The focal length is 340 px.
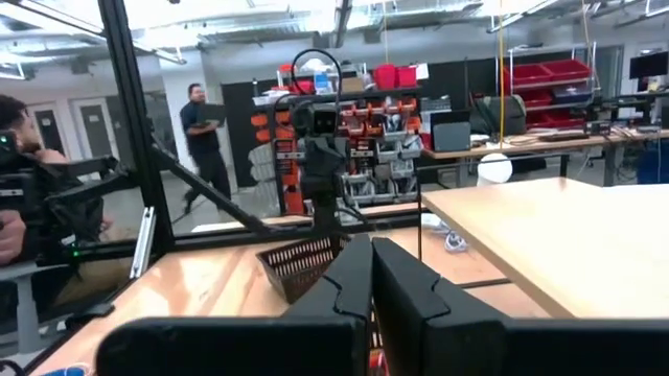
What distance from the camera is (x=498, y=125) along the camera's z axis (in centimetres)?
253.4

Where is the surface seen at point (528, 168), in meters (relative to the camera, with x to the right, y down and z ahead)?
(1.610, -0.180, 2.813)

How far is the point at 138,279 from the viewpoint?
623 millimetres

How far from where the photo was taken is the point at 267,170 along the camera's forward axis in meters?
2.719

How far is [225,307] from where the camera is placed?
1.634 ft

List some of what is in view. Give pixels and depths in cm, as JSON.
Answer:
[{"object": "table", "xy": [564, 235], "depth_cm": 26.6}]

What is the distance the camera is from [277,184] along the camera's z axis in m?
2.668

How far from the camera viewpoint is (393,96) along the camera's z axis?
2171mm

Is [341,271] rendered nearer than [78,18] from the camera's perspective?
Yes

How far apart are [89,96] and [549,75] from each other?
503.8 cm

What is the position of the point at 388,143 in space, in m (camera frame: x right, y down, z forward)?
(0.346, -0.307, 2.234)

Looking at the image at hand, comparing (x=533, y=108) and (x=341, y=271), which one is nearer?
(x=341, y=271)

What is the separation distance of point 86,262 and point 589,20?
5.077 m

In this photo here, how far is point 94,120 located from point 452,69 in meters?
4.115

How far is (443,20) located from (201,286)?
4.249 meters

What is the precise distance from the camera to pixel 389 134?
2191mm

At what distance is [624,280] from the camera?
19.8 centimetres

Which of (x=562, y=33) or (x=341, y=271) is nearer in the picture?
(x=341, y=271)
